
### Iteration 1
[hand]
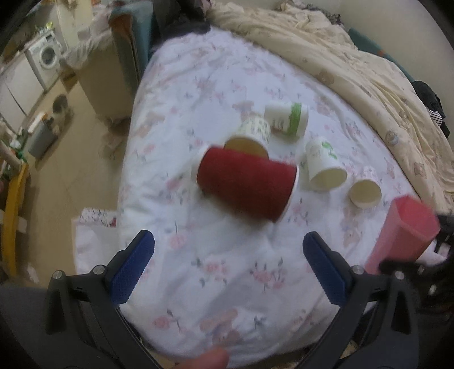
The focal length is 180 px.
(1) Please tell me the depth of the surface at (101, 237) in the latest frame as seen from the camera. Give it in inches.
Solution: 18.3

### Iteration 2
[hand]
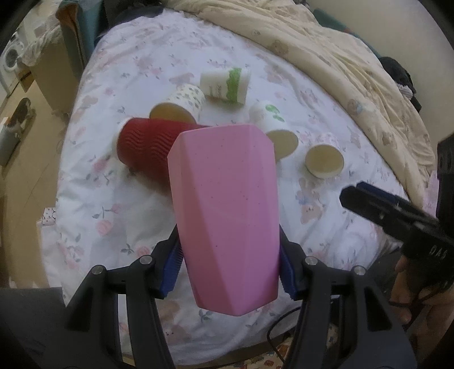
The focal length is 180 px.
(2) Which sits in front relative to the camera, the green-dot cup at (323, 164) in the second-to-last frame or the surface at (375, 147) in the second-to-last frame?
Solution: green-dot cup at (323, 164) in the second-to-last frame
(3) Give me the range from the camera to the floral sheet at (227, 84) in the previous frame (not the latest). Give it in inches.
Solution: 14.9
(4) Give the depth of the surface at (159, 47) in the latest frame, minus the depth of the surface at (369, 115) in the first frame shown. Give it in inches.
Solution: -2.2
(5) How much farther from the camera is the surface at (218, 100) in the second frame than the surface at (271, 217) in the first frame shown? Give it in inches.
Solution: 3.6
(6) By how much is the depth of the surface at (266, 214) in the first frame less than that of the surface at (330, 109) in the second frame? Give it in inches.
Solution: 6.7
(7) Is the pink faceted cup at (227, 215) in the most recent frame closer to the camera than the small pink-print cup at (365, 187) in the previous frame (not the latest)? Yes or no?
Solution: yes
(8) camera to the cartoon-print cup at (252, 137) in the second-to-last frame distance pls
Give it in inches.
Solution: 9.3
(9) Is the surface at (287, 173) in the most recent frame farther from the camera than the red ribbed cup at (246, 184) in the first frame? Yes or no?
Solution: yes
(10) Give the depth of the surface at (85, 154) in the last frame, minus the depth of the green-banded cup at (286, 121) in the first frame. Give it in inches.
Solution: -4.5
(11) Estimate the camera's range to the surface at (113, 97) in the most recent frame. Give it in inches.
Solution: 9.2
